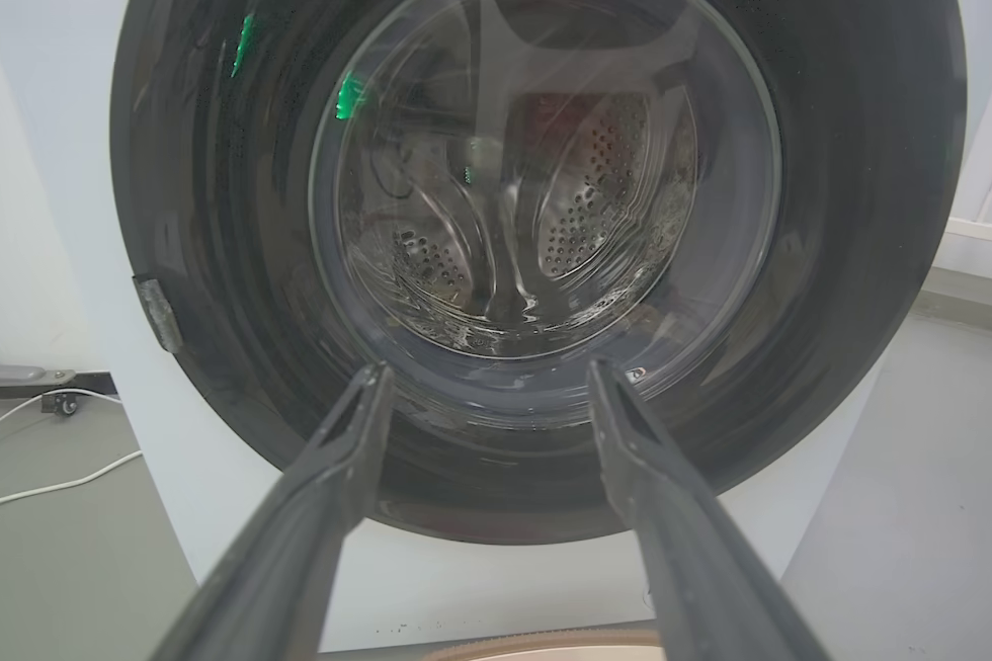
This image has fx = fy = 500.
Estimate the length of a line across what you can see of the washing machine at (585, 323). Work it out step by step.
Real span ≈ 54.3 cm
Opposite edges: (93, 323), (898, 323)
Span in the image = 898 - 93 = 805 px
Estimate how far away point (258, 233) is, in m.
0.30
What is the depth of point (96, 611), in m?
0.60
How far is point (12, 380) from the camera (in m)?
0.93
